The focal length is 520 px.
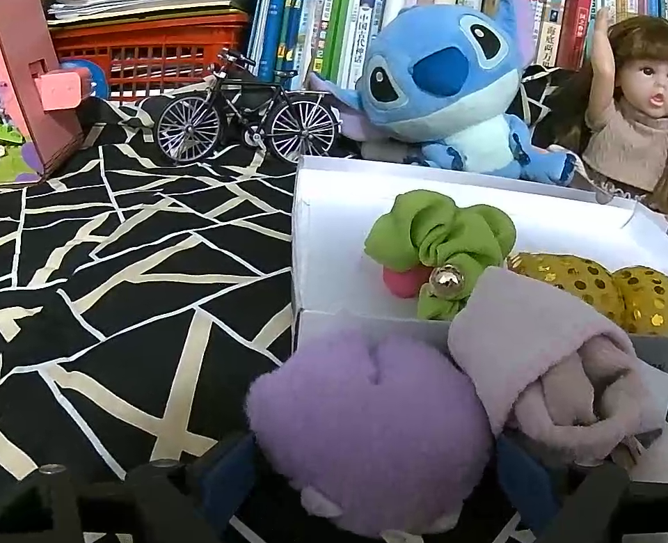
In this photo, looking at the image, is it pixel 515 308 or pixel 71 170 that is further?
pixel 71 170

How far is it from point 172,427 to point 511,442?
11.6cm

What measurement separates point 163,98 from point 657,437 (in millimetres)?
486

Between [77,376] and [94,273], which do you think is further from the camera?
[94,273]

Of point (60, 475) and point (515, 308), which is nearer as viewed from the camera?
point (60, 475)

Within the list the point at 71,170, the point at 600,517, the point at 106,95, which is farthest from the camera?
the point at 106,95

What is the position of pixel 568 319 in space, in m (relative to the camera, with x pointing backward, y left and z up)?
(-0.142, -0.069, -0.014)

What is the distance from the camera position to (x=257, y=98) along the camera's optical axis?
483 mm

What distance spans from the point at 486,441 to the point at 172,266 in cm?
19.6

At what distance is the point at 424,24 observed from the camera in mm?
405

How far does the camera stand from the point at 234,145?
0.504 meters

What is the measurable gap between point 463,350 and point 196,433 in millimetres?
97

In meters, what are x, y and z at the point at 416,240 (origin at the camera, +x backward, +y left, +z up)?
(-0.235, -0.037, 0.014)

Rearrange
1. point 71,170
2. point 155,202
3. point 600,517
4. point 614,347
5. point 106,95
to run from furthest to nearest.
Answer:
point 106,95 > point 71,170 > point 155,202 > point 614,347 > point 600,517

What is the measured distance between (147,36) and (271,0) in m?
0.130

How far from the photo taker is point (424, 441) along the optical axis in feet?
0.469

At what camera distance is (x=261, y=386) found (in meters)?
0.166

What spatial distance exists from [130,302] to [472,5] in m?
0.499

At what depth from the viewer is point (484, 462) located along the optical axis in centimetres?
14.4

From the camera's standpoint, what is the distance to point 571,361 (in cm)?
13.7

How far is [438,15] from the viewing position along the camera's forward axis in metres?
0.405

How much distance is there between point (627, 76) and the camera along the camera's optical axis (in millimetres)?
423

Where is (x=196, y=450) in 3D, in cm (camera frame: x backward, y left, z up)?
(-16.7, 4.8, -6.1)
